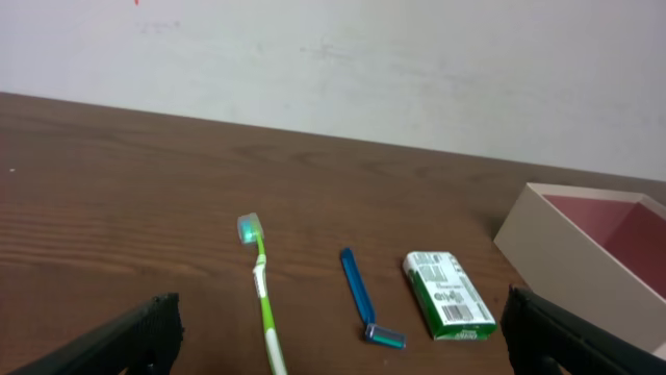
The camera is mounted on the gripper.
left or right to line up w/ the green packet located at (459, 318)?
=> right
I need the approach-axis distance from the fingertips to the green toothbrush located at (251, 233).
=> 21.8 cm
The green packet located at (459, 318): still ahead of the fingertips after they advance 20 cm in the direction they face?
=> no
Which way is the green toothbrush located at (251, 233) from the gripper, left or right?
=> left
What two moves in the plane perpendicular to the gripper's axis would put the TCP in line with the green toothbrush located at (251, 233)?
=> left 8.6 cm, down 12.1 cm
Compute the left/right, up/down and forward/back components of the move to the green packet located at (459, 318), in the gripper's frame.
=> right 10.6 cm, down 15.2 cm, forward 13.8 cm
